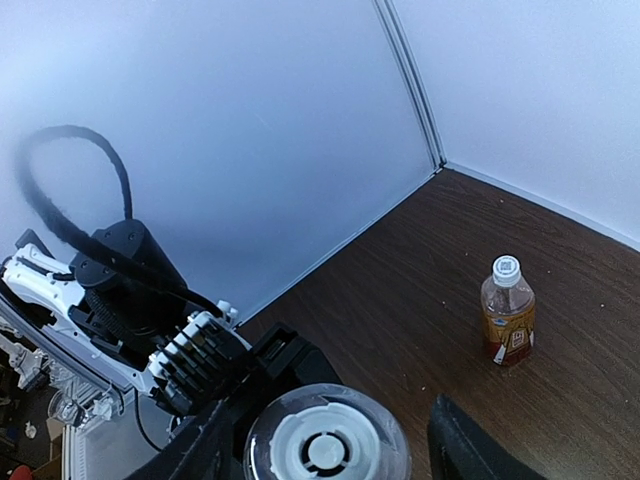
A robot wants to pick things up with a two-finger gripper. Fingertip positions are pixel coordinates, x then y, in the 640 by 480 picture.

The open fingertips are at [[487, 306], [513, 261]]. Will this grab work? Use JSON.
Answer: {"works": true}

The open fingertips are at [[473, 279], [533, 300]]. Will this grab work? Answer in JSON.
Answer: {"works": true}

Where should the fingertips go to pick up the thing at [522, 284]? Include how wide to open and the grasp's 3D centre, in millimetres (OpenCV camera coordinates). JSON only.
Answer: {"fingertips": [[479, 268], [539, 288]], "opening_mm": 77, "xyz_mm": [206, 45, 341]}

